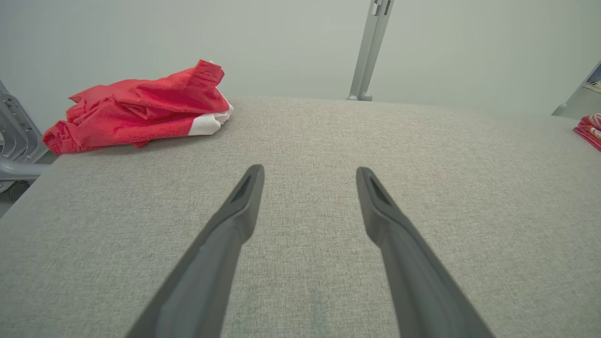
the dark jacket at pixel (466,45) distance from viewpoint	Can't see any dark jacket
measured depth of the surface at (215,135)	11.5 in
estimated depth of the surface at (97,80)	22.5 in
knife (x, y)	Knife not found
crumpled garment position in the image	(140,108)
